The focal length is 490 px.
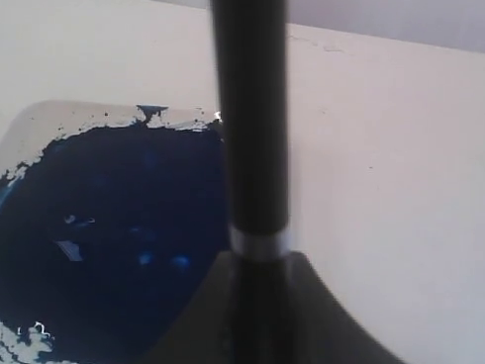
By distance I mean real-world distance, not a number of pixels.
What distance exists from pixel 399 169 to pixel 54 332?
29.4 centimetres

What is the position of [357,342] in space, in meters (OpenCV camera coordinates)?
(0.018, 0.025, 0.078)

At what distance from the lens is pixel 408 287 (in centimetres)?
35.1

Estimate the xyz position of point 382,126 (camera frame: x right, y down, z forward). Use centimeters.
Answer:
(13.1, -5.2, 45.2)

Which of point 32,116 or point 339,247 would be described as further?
point 32,116

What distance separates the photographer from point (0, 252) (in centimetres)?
36.5

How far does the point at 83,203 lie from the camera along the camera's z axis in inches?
15.43

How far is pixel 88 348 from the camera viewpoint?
1.050ft

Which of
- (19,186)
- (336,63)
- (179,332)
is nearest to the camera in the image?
(179,332)

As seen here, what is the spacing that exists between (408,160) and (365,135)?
0.147ft

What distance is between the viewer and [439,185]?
40.8cm

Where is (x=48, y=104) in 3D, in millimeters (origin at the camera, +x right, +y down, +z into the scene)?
(-183, -73, 463)

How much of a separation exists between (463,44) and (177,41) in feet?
1.14

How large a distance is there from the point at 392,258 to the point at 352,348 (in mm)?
306

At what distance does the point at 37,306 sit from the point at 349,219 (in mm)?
235

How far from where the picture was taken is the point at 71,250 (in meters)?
0.37

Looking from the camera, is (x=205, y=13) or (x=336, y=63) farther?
(x=205, y=13)

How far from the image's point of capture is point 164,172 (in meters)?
0.41

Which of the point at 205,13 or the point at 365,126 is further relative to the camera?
the point at 205,13

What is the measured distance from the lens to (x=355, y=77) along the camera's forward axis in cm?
49.7

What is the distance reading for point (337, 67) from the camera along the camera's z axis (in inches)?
19.97

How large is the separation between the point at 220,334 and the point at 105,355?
0.860 ft

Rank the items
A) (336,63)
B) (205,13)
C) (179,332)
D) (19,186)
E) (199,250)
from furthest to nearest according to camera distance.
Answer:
(205,13)
(336,63)
(19,186)
(199,250)
(179,332)
